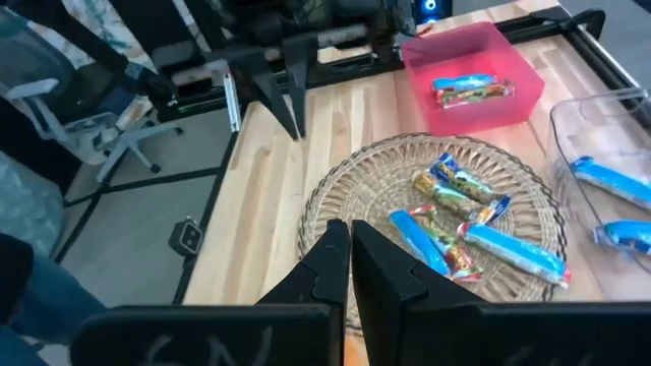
straight-line distance pixel [97, 74] to pixel [457, 338] (centimeters) = 259
pixel [628, 156] range from camera (centimeters) = 47
depth to pixel [241, 140] (centimeters) = 77
nearer the camera, pixel [465, 191] or pixel [97, 74] = pixel [465, 191]
